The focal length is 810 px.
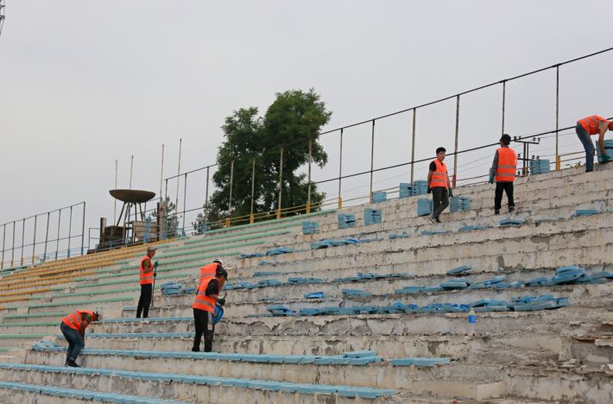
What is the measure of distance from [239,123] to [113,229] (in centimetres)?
956

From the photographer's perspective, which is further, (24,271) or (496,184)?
(24,271)

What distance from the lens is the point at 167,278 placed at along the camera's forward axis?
60.2 ft

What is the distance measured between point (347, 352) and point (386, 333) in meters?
0.65

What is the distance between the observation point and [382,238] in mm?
13069

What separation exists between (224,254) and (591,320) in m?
12.9

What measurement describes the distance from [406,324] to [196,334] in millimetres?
3196

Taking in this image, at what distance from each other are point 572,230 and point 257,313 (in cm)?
446

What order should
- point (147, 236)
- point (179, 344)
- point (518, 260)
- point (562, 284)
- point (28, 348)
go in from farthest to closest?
point (147, 236), point (28, 348), point (179, 344), point (518, 260), point (562, 284)

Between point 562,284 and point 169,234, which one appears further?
point 169,234

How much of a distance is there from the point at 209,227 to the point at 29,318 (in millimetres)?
12257

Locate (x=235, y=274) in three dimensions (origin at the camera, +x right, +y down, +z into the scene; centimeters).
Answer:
(-133, 136, 1507)

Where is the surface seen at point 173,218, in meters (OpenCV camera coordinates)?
(-4.73, 0.60, 28.96)

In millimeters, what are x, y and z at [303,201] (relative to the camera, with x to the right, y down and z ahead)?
(-131, -19, 35418)

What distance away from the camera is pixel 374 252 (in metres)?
12.1

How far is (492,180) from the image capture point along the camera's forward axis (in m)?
12.3

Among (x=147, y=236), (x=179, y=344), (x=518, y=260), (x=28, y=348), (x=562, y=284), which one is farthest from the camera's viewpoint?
(x=147, y=236)

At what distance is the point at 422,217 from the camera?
46.4ft

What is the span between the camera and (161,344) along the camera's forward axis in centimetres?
1142

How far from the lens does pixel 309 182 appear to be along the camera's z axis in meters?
22.3

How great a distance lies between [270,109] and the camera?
38.3 meters

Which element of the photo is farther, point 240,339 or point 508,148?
point 508,148

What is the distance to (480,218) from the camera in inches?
476
